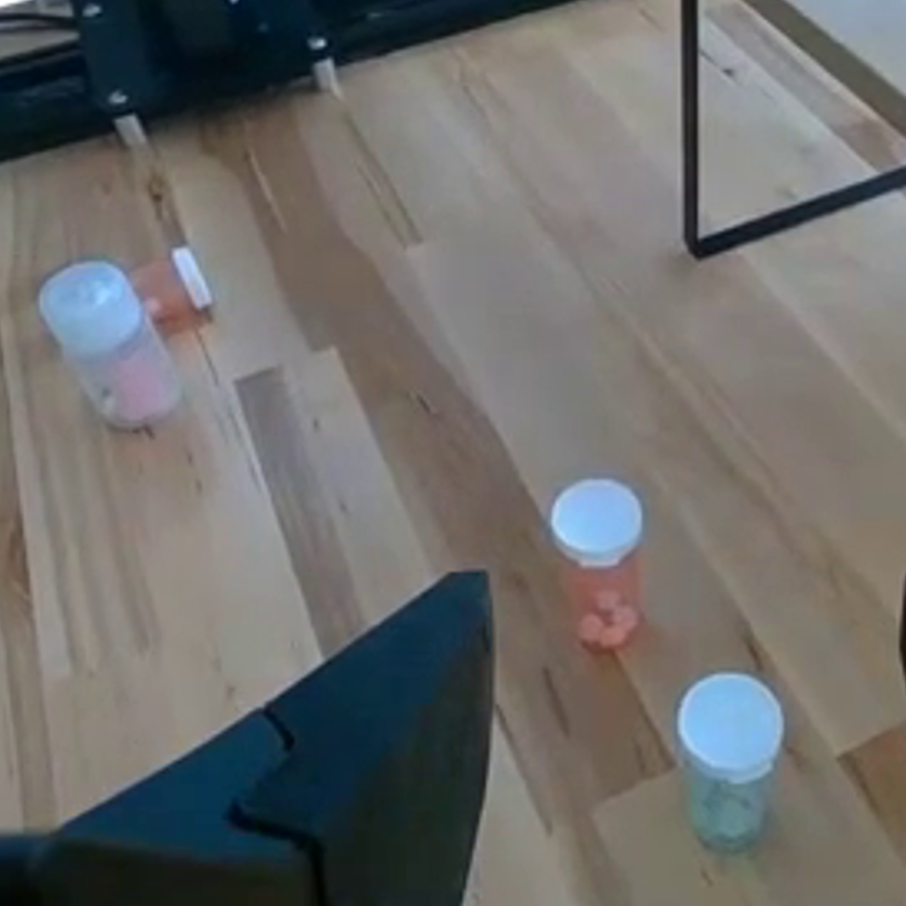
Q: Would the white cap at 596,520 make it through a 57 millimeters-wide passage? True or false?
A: True.
